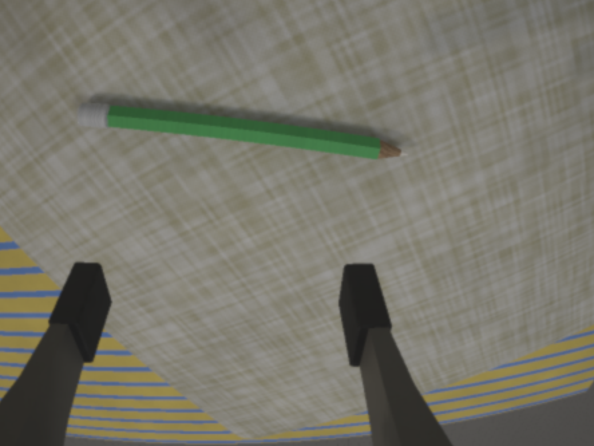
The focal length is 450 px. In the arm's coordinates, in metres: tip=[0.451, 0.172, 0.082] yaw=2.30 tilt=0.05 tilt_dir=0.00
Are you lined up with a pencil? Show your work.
Pencil: pixel (234, 130)
Where the gripper would land: (243, 135)
Gap right in the picture ≈ -0.003 m
Gap up in the picture ≈ 0.001 m
Picture right, in the arm's axes = (cos(yaw), sin(yaw)) = (cos(2.30), sin(2.30)) = (-0.666, 0.746)
Picture up, in the arm's axes = (-sin(yaw), cos(yaw)) = (-0.746, -0.666)
Move = gap right × picture right + gap up × picture up = -0.003 × (-0.666, 0.746) + 0.001 × (-0.746, -0.666) = (0.001, -0.003) m
Target = tip + move = (0.451, 0.172) + (0.001, -0.003) = (0.452, 0.169) m
Distance to move = √(0.001² + (-0.003)²) = 0.003 m
Lined up (within 0.02 m)? 0.003 < 0.02, so yes
